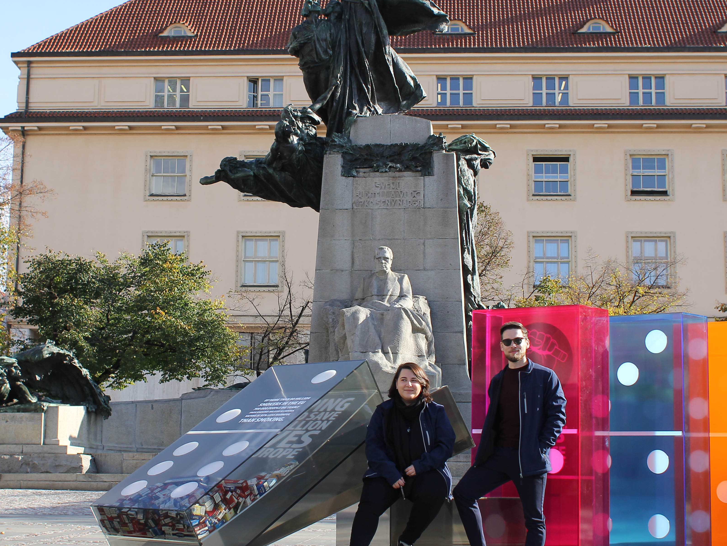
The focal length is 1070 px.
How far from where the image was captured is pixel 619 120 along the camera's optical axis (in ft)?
143

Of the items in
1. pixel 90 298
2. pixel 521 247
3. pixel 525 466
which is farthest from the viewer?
pixel 521 247

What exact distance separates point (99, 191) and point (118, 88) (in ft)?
14.8

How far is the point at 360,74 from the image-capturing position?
510 inches

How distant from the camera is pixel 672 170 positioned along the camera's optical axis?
43738 mm

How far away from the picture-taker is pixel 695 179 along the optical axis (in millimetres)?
43625

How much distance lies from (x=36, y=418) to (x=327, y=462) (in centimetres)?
1398

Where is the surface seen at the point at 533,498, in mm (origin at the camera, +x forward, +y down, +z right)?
(5854, 1224, 922)

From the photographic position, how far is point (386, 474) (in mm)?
5855

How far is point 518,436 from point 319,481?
1134 millimetres

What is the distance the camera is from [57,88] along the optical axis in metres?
45.3

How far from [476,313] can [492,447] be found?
3.36 feet

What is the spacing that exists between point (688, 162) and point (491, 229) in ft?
36.3

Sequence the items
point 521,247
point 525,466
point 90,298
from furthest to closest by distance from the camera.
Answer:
point 521,247
point 90,298
point 525,466

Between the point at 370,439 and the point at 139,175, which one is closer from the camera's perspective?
the point at 370,439

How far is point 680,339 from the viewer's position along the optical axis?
22.2 ft

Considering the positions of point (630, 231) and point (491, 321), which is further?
point (630, 231)

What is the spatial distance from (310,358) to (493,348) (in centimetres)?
462

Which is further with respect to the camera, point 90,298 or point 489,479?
point 90,298

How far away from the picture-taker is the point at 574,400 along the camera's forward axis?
6451mm

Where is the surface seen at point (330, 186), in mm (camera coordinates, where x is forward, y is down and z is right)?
(11719, -946, -362)

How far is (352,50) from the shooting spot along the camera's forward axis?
42.5 feet

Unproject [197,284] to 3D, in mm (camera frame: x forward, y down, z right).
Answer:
(35695, 370, -5532)
